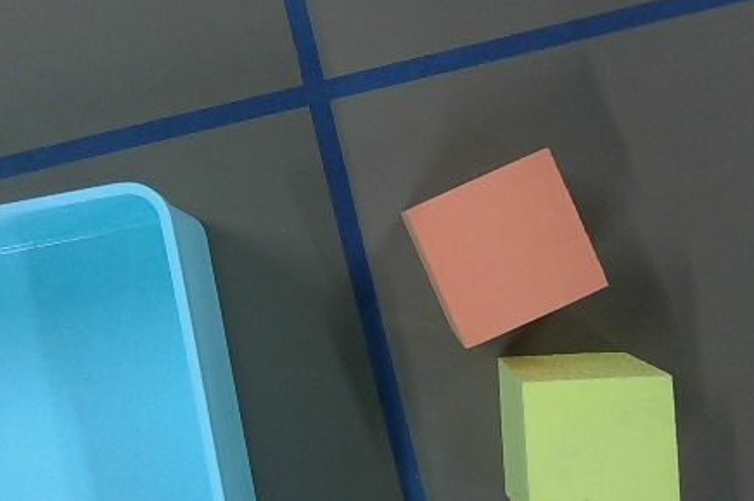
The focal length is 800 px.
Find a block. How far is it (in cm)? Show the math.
Pixel: (590, 418)
Edges: (504, 450), (675, 441)
Apparent span = √((675 - 504)² + (450 - 441)²) = 171 px
True span ≈ 7.2 cm
Depth = focal length × true span / apparent span = 800 × 7.2 / 171 = 33.7 cm
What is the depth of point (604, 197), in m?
0.380
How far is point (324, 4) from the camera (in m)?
0.380
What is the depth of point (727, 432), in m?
0.380
